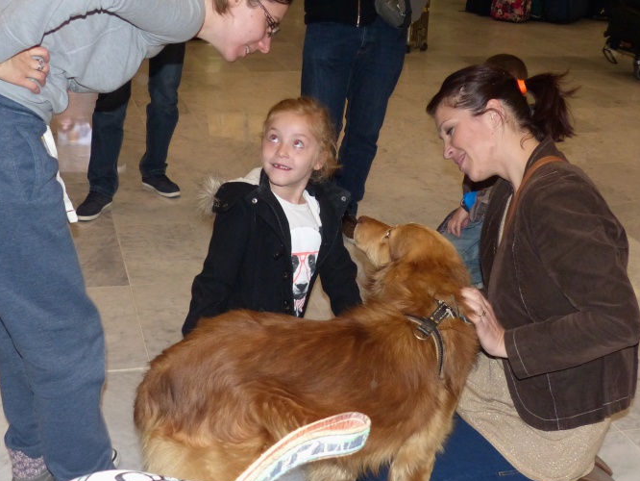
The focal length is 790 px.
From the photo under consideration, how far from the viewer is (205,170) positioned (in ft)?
16.9

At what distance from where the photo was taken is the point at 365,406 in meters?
2.01

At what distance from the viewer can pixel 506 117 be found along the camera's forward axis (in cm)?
234

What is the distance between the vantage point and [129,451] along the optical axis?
262 cm

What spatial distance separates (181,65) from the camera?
4.65 meters

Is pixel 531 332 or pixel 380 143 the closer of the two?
pixel 531 332

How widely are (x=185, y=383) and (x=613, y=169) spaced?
4535mm

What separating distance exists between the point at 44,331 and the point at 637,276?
3.24 m

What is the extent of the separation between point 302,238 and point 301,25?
777cm

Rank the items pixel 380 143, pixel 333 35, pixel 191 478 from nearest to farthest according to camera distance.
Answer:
pixel 191 478 → pixel 333 35 → pixel 380 143

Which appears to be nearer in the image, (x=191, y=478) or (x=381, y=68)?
(x=191, y=478)

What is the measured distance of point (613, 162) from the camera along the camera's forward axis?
229 inches

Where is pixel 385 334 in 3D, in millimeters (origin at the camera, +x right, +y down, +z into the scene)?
(176, 250, 2105)

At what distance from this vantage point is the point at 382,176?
17.4 ft

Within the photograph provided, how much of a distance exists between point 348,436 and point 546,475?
5.86 feet

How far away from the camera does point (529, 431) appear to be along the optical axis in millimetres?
2416

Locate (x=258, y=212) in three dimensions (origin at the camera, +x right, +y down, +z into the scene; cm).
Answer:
(-19, -9, 242)

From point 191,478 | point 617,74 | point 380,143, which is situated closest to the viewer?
point 191,478

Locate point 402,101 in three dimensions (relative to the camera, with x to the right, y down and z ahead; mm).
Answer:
(722, -1222, 6940)

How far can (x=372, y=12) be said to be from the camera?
13.1ft

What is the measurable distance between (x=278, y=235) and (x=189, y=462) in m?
0.81

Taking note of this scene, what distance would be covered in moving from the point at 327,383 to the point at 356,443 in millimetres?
1162

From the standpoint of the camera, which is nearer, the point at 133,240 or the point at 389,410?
the point at 389,410
